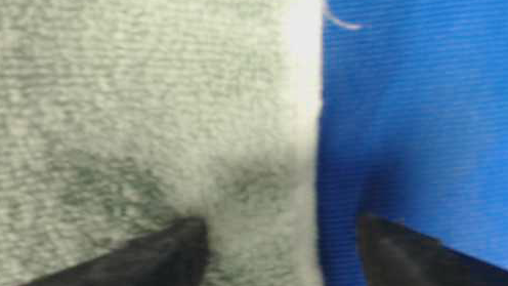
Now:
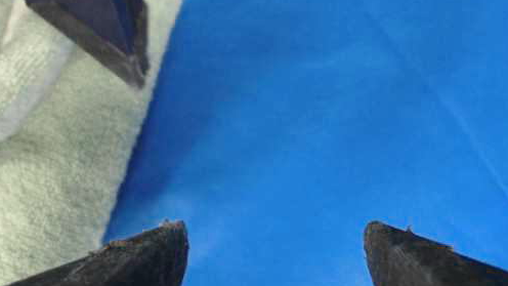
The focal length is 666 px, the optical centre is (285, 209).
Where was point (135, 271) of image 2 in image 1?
on the gripper
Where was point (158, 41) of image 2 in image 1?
out of view
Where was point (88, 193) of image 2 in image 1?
out of view
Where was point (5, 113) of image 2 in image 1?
out of view
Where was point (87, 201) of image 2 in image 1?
out of view
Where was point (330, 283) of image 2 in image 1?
out of view
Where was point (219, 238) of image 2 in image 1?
out of view
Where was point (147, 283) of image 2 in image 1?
on the gripper
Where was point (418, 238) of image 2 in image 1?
on the gripper
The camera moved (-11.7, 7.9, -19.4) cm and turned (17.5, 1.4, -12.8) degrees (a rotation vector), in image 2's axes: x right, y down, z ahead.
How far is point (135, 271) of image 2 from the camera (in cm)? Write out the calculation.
Match in image 1: it moves with the camera, so can't triangulate
Depth ≈ 11.6 cm
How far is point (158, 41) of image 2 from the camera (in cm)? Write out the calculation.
Match in image 1: out of view, so can't triangulate
Depth ≈ 32.7 cm
